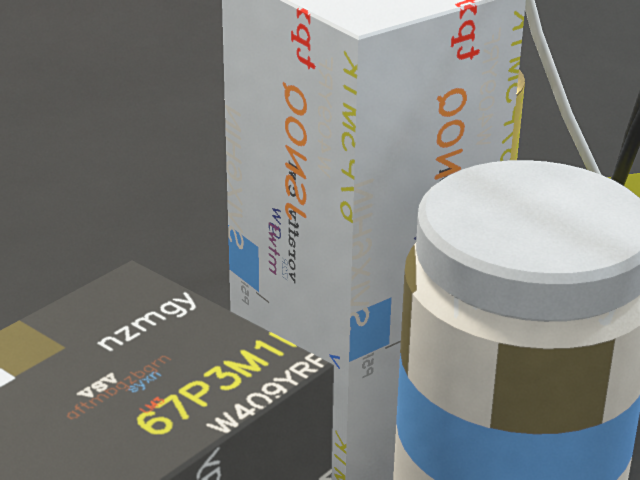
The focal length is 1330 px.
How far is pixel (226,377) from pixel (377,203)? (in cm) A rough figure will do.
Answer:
14
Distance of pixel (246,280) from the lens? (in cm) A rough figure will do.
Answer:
47
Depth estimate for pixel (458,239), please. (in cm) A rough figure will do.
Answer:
35
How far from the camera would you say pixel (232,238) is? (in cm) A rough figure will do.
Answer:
47
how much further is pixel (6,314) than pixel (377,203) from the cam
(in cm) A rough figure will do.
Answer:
18
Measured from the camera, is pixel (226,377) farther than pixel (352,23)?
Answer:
No.
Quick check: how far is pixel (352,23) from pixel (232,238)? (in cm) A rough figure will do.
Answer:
12
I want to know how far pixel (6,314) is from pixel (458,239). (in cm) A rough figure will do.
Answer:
29
